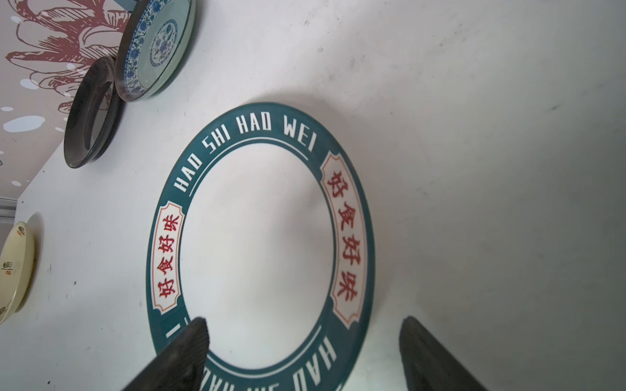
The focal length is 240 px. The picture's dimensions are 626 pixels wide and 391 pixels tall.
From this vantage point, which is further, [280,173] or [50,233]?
[50,233]

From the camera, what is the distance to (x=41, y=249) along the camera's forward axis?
0.367 meters

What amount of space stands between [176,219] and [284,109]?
0.426ft

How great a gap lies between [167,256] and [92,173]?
232mm

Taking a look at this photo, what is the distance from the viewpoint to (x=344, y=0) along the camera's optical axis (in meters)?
0.159

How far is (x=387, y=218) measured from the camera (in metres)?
0.123

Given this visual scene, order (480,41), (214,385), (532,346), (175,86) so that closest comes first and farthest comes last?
(532,346), (480,41), (214,385), (175,86)

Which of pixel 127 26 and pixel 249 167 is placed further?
pixel 127 26

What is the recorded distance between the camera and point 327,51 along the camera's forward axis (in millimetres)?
158

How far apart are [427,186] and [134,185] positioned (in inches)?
11.20

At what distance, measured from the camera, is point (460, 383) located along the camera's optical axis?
0.065 m

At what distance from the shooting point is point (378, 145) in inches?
5.18

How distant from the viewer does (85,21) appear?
29.6 centimetres

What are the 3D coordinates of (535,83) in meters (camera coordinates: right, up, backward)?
(0.093, 0.044, -0.103)

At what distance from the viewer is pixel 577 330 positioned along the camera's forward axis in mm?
87

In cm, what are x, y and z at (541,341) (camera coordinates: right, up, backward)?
(8.2, -5.0, -9.1)

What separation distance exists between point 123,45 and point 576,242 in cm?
44.4

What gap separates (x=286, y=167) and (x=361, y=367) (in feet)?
0.364

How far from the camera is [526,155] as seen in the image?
10.1 centimetres

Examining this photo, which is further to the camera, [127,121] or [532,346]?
[127,121]

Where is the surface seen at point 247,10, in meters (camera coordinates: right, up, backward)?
(-0.058, 0.154, -0.208)

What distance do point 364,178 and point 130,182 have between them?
265mm

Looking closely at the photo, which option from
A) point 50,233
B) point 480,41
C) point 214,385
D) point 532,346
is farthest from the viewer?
point 50,233
